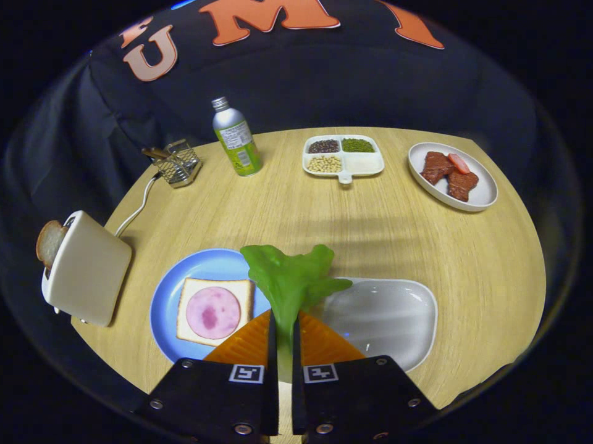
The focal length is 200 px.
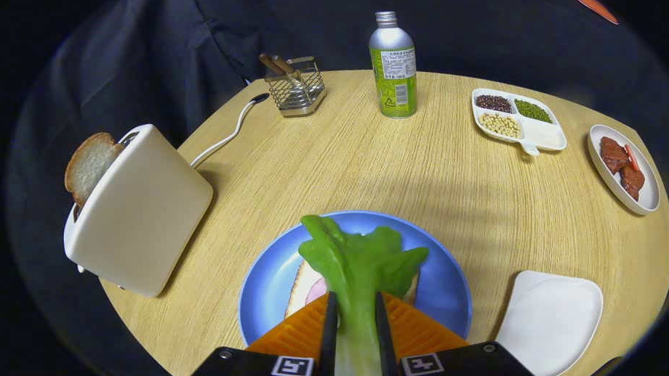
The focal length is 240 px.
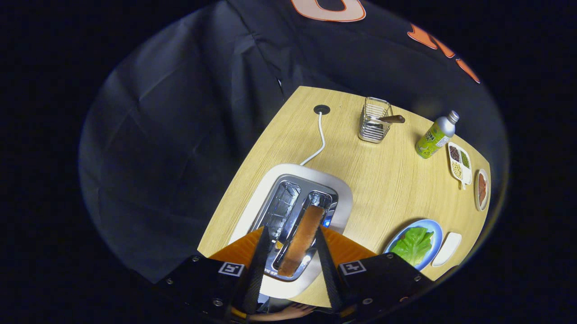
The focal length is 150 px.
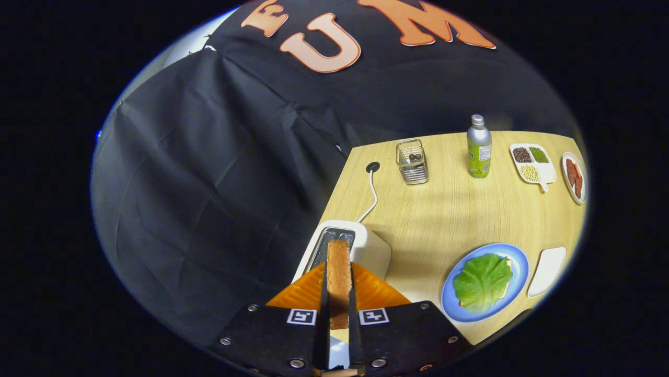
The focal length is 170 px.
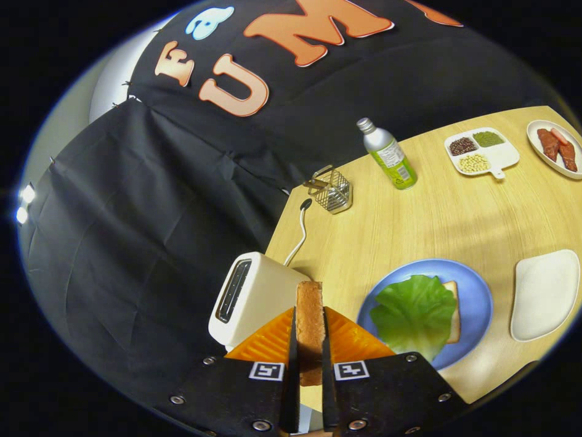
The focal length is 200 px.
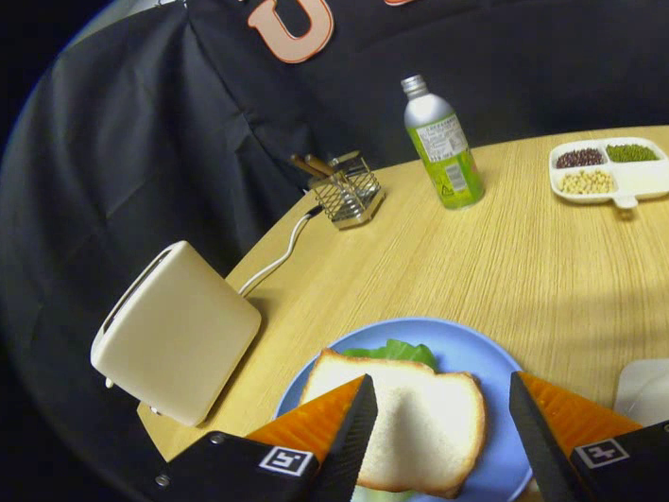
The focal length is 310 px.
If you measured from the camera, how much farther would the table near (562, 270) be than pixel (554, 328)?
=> 3.2cm
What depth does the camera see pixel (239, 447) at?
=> 7.6cm
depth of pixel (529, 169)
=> 36.4cm
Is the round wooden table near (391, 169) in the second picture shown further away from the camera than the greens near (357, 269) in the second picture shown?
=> yes
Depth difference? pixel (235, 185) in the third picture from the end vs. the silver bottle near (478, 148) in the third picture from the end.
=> 47.9cm
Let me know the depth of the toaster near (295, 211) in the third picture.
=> 18.0cm
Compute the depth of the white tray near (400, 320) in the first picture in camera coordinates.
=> 18.2cm
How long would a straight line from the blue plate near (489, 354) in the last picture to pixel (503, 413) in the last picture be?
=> 4.7cm
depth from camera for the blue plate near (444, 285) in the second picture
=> 17.0cm
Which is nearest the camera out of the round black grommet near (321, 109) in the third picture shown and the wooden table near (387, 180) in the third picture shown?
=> the wooden table
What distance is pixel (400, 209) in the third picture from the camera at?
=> 27.8cm
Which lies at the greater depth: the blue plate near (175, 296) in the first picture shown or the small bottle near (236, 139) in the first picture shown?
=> the small bottle
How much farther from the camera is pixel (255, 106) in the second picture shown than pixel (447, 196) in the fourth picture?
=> 15.8cm
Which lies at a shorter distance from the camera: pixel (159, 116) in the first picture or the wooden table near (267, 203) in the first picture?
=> the wooden table near (267, 203) in the first picture
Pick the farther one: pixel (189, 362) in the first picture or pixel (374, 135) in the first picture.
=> pixel (374, 135) in the first picture
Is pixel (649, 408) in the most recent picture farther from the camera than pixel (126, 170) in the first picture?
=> no
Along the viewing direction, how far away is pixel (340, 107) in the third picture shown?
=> 46.4cm
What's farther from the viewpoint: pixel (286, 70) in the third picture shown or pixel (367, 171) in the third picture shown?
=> pixel (286, 70) in the third picture shown
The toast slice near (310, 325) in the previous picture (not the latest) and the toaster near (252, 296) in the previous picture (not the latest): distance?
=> 23.9cm
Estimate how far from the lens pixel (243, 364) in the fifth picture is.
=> 6.3cm
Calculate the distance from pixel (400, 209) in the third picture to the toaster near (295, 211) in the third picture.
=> 28.1cm
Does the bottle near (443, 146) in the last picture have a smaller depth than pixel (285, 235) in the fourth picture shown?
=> yes
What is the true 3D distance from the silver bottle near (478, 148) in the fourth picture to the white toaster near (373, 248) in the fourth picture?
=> 33.4cm
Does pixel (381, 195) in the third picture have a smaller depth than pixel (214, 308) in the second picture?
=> no
